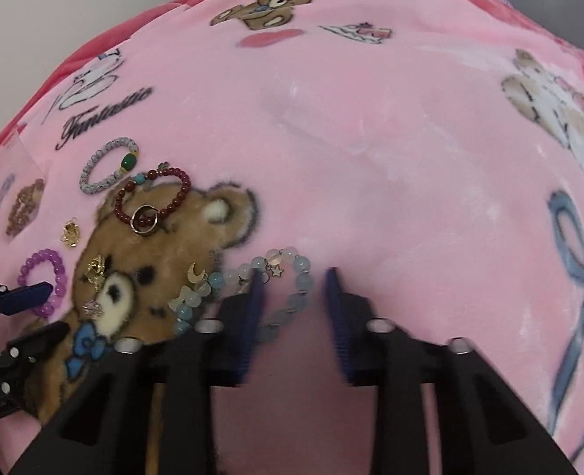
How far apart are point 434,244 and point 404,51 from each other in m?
0.222

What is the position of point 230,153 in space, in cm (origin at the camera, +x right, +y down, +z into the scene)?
(-4.2, -5.6, 17.5)

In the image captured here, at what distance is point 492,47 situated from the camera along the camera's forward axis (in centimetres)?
22.1

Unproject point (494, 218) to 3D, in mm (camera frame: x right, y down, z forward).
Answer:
(105, -7, 113)

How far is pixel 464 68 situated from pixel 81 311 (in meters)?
0.363

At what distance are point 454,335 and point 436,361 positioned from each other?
3.5cm

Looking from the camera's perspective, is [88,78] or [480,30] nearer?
[480,30]

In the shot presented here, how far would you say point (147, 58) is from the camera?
311mm

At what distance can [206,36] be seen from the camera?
0.316 metres

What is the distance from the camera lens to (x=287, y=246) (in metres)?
0.131

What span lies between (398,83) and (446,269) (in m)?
0.158

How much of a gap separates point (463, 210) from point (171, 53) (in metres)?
0.410

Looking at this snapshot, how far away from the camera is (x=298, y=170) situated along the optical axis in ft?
0.513

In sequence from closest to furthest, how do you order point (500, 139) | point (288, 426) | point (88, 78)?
point (288, 426), point (500, 139), point (88, 78)

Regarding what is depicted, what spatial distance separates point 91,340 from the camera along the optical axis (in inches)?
4.62

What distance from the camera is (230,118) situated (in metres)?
0.193

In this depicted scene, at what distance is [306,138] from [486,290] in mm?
138

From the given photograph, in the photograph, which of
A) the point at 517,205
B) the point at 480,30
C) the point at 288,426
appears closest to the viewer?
the point at 288,426

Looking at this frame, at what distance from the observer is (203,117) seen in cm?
20.1

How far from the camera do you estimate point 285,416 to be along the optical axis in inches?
3.53

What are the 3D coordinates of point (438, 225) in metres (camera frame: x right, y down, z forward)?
(0.071, -0.004, 0.119)

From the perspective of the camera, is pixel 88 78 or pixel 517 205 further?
pixel 88 78

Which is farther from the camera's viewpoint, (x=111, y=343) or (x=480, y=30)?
(x=480, y=30)
